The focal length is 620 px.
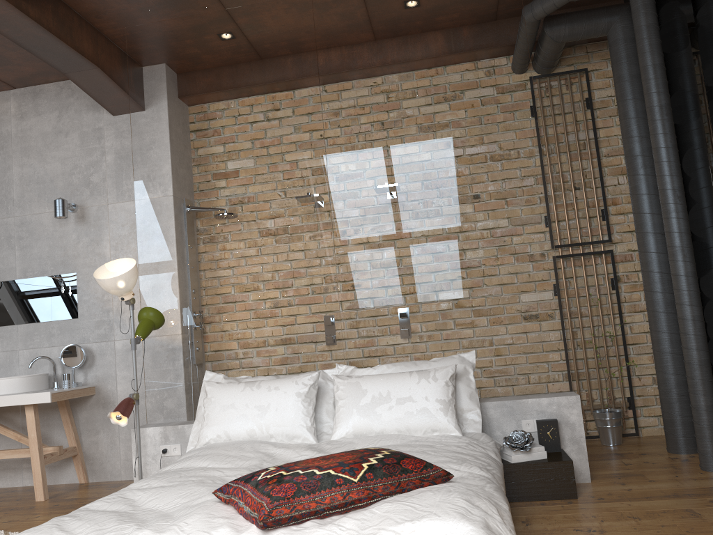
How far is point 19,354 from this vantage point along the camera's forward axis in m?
5.13

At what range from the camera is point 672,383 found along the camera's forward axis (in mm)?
4058

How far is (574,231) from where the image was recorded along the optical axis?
15.8 ft

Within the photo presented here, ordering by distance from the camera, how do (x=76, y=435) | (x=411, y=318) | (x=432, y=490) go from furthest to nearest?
(x=76, y=435)
(x=411, y=318)
(x=432, y=490)

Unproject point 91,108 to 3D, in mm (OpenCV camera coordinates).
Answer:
(-2248, -1350, 5239)

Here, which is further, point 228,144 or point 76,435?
point 76,435

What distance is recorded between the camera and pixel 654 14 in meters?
3.83

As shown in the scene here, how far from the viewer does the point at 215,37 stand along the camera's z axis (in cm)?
442

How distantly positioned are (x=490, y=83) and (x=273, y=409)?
249 centimetres

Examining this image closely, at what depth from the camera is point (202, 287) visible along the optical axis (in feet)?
14.0

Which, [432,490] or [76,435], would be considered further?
[76,435]

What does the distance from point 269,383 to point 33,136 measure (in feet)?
11.0

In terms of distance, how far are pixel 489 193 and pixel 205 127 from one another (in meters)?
2.03

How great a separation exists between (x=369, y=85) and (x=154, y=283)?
2.02 metres

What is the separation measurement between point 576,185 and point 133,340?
137 inches

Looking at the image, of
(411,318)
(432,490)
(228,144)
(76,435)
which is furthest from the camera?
(76,435)

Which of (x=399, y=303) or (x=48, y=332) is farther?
(x=48, y=332)

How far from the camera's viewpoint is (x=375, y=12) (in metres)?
4.24

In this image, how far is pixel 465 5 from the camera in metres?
4.14

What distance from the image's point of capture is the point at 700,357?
3.59 metres

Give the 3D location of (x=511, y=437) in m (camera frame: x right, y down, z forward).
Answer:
(0.86, 0.94, 3.41)

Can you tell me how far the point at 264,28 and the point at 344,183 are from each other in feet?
4.19

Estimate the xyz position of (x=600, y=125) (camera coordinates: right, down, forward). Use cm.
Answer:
(196, -114, 495)
